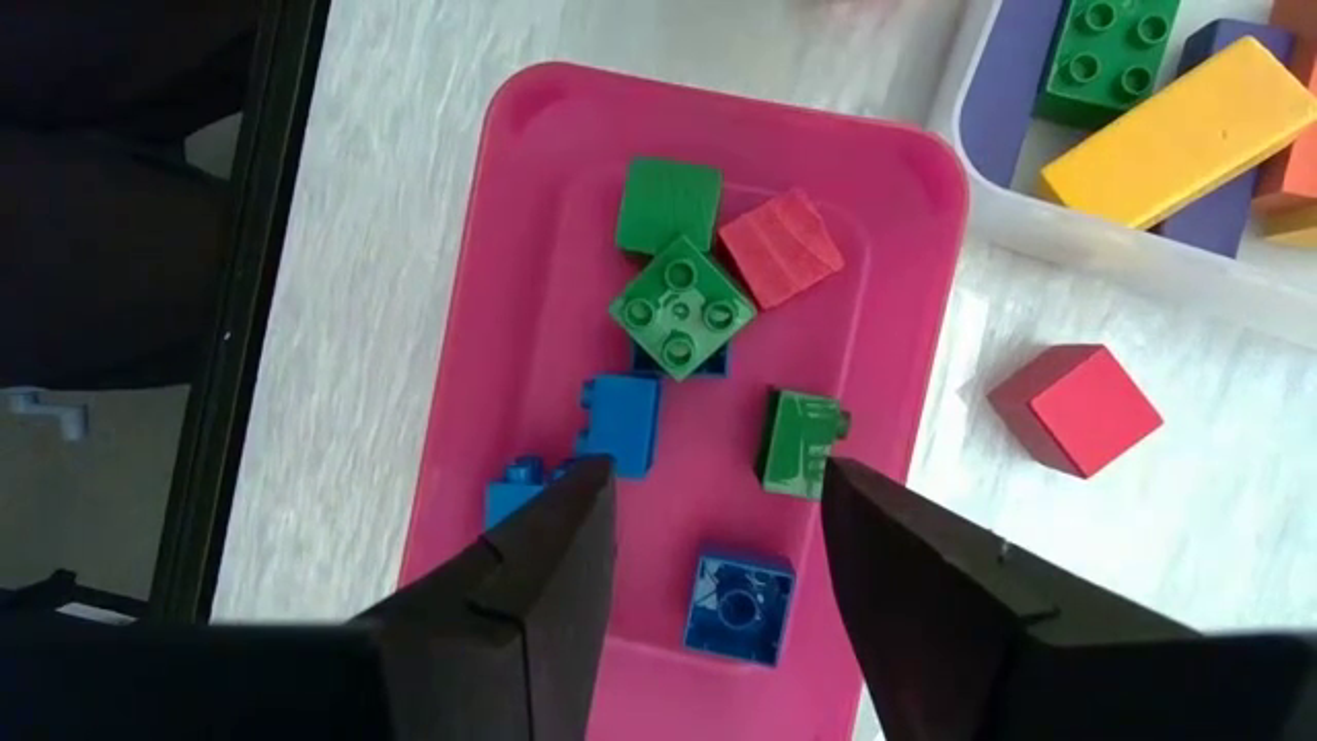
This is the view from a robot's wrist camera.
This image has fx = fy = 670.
If a divider is placed between the red cube near (1073, 404) and the blue square block near (743, 583), on which side of it in the image does the red cube near (1073, 404) end up, right or left?
right
If the blue square block near (743, 583) should be pushed away from the long yellow-green block near (1231, 112), do the fingers go on its right or left side in the camera image?
right
Starting from the middle of the photo, should the arm slide left or right to avoid the long yellow-green block near (1231, 112)?
left
